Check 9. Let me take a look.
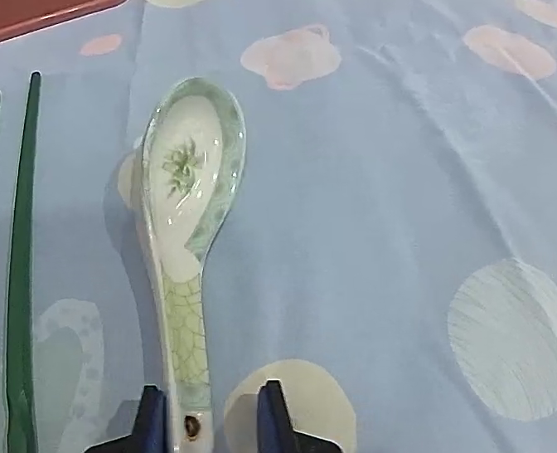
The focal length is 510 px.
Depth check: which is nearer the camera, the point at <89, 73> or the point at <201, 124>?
point at <201, 124>
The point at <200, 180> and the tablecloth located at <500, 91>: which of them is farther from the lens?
tablecloth located at <500, 91>
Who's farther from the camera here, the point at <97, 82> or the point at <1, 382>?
point at <97, 82>
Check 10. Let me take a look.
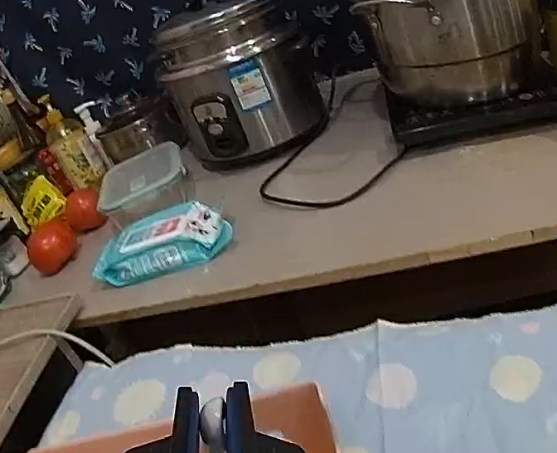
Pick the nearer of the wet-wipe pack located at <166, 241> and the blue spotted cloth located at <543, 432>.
blue spotted cloth
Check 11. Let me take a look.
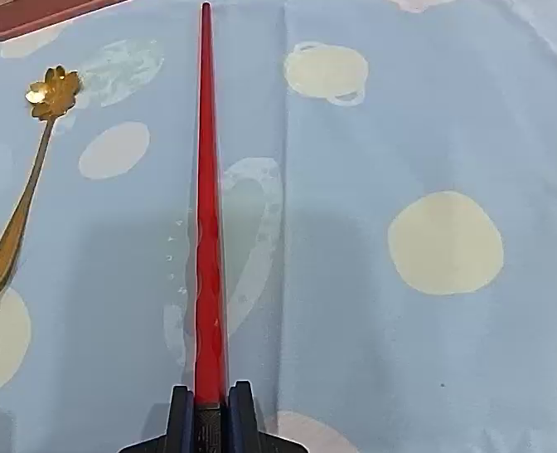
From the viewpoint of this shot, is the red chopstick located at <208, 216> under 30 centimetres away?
yes
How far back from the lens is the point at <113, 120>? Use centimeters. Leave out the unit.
20.2
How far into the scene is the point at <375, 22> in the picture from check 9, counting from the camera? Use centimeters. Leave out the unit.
22.8
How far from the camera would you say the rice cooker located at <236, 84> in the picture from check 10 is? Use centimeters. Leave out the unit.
75.5
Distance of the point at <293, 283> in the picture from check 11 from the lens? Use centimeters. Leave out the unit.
14.3
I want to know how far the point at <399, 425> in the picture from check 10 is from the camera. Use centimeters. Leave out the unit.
37.6
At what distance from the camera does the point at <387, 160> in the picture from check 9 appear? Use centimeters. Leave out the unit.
17.1
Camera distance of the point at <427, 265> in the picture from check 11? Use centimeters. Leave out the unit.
13.9
